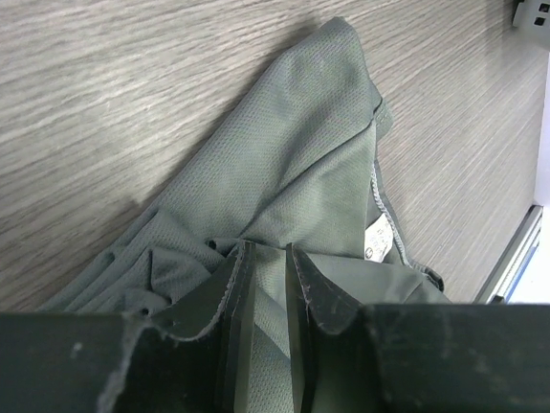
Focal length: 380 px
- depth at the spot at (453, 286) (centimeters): 37
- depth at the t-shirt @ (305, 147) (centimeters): 16
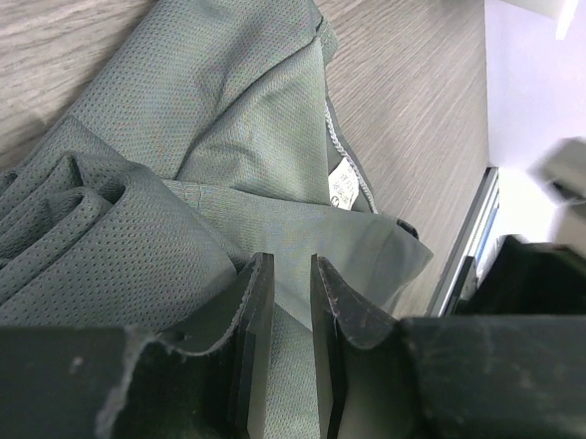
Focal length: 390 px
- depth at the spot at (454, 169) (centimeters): 43
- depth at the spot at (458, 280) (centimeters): 46
